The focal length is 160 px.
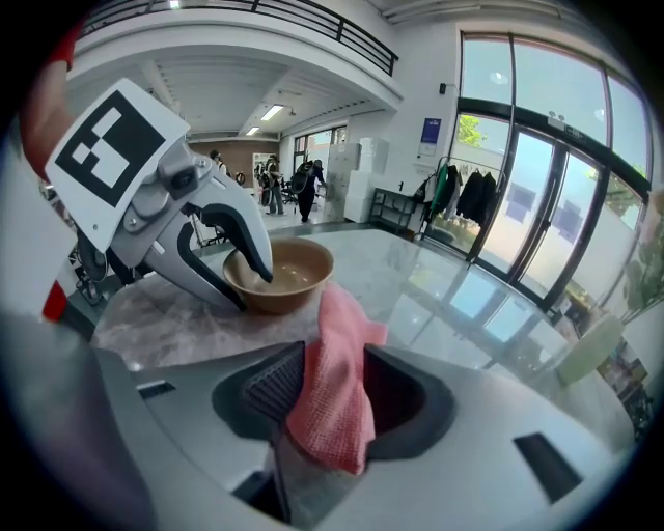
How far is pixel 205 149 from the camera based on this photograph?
4.14 metres

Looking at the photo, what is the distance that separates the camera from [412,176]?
2359 millimetres

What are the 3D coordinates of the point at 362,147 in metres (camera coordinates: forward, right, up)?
(2.621, 0.569, 2.365)

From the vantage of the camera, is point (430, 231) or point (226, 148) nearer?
point (430, 231)

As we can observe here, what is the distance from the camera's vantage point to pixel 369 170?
2.69 metres

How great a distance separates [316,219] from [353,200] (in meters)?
1.25

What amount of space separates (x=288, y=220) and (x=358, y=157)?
2106mm

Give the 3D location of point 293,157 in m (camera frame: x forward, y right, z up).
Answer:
(5.269, -1.584, 4.316)

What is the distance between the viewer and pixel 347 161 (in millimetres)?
2962

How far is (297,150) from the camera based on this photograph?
526.2 centimetres

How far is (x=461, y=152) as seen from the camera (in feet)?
5.83

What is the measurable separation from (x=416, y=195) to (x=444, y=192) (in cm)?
44.8

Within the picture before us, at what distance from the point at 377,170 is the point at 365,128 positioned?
3.873 feet

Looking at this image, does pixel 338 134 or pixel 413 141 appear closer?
pixel 413 141

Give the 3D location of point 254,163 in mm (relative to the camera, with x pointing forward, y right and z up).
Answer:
(5390, -3276, 4331)

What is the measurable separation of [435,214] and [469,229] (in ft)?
2.60

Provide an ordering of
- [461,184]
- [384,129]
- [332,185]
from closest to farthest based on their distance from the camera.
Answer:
[461,184]
[384,129]
[332,185]

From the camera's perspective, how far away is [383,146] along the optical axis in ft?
8.10

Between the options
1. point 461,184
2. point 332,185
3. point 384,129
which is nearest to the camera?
point 461,184

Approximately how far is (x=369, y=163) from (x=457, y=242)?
7.206 ft

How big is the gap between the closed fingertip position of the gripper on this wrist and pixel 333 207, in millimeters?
3918

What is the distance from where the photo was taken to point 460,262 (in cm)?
214.6

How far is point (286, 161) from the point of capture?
214.61 inches

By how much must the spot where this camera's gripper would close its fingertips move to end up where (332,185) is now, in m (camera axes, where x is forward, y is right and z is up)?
(3.393, -0.022, 2.034)

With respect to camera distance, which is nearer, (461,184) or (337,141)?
(461,184)

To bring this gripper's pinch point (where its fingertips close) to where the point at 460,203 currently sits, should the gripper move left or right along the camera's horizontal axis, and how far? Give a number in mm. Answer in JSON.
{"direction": "right", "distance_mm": 1945}
